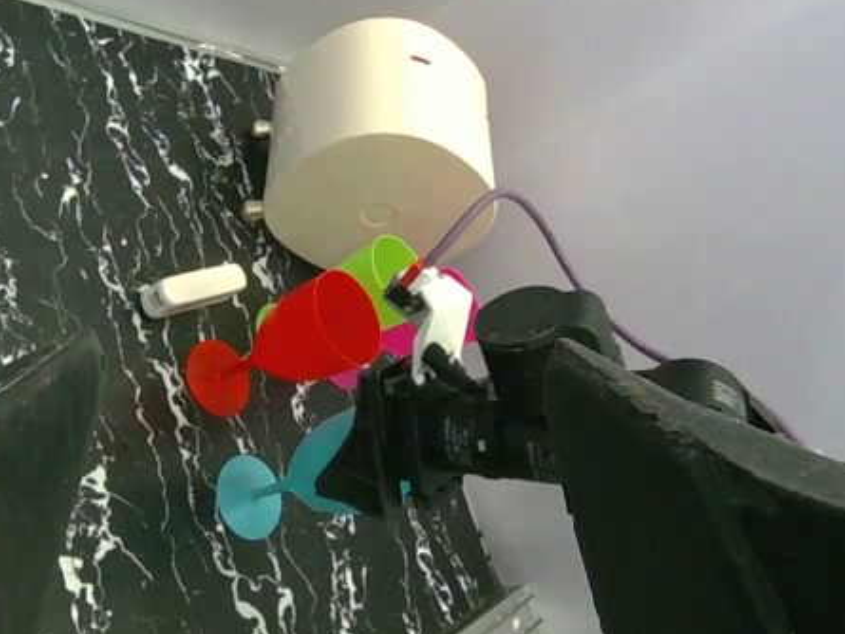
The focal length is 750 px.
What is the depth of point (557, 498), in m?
0.88
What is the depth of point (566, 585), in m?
0.89
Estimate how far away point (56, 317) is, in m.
0.60
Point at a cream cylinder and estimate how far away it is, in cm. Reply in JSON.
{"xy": [382, 116], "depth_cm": 69.1}
